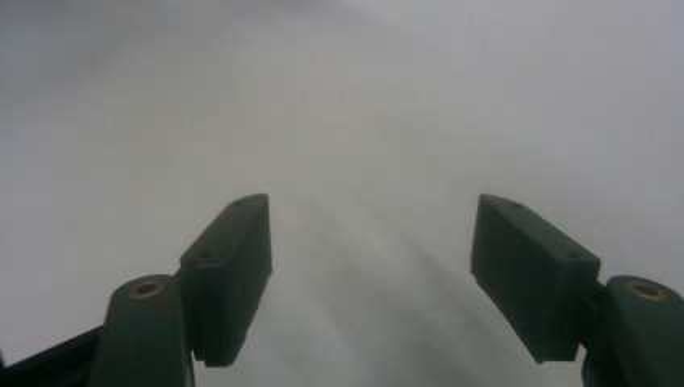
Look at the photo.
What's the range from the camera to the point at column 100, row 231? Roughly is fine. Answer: Roughly 147 millimeters from the viewpoint.
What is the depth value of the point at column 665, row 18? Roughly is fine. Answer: Around 188 millimeters.
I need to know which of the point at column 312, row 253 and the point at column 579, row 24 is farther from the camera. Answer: It's the point at column 579, row 24.
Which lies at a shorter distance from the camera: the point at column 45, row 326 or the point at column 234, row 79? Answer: That would be the point at column 45, row 326.
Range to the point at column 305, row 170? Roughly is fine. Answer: It's about 155 millimeters away.
